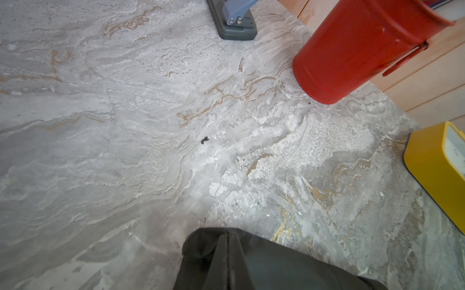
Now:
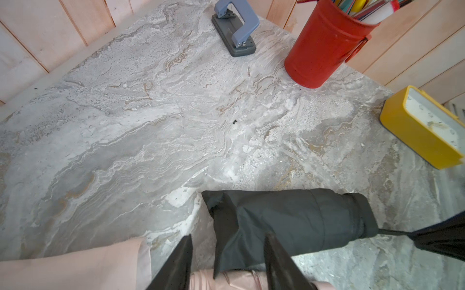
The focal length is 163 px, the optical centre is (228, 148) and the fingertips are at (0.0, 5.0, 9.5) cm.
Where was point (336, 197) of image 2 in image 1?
out of view
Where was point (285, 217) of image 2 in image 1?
out of view
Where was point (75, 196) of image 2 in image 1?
out of view
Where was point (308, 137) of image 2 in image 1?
[312, 177]
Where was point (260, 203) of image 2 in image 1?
out of view
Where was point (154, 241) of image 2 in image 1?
out of view
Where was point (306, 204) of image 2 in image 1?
out of view
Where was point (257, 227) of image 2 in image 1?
out of view
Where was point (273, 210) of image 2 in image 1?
out of view
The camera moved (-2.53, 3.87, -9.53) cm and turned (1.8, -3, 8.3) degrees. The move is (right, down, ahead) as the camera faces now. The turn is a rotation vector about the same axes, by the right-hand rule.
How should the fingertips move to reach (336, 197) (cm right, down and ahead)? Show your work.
Same point in image 1: out of view, so can't triangulate
Depth by eye ~ 19.7 cm
Right of the camera ~ 13.0 cm
Down from the camera ~ 5.5 cm
From the fingertips = (right, down, depth) - fingertips = (13.0, 5.5, 19.7) - (0.0, 5.0, 9.5) = (13.0, 0.5, 10.2) cm
Between the fingers? no
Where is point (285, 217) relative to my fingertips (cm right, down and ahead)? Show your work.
Same point in image 1: out of view, so can't triangulate
Depth by eye ~ 17.0 cm
Right of the camera ~ 5.9 cm
Down from the camera ~ 6.8 cm
From the fingertips = (right, down, depth) - fingertips = (5.9, 6.8, 17.0) - (0.0, 5.0, 9.5) = (5.9, 1.8, 7.5) cm
Between the fingers? no
